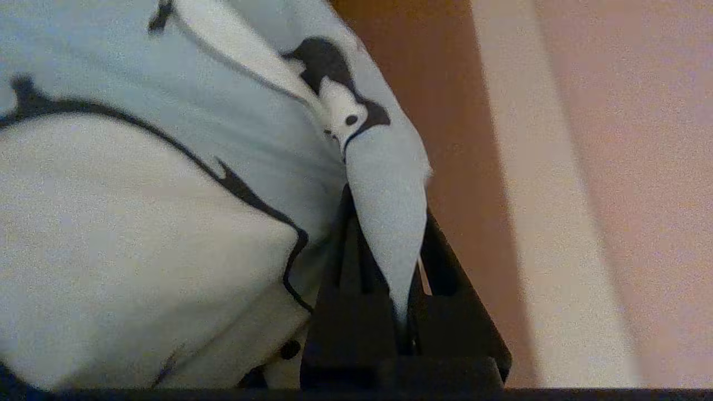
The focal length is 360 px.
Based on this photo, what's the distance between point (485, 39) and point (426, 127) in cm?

18.6 cm

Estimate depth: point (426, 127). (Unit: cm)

56.1 cm

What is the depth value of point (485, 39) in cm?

59.3 cm

